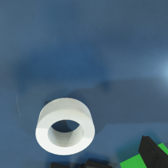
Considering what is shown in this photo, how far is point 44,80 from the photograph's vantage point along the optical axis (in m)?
0.124

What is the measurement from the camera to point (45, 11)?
10.3 cm

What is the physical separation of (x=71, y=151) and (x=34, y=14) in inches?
4.76

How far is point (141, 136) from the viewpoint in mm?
168

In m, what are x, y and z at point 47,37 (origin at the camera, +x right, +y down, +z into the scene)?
(-0.028, -0.036, 0.110)

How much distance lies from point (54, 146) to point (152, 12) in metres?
0.137

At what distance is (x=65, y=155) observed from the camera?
166 millimetres

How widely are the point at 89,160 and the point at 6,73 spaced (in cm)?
13.1

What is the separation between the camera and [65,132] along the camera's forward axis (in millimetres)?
151

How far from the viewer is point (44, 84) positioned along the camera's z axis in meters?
0.126

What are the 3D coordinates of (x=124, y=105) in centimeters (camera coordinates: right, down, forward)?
(4.0, 2.1, 14.6)

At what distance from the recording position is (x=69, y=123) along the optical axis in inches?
5.79

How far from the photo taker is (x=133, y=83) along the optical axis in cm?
13.7

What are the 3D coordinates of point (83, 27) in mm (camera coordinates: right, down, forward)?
(-1, -43, 111)

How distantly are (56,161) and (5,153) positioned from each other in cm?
5.7

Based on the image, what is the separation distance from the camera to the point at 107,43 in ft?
0.390
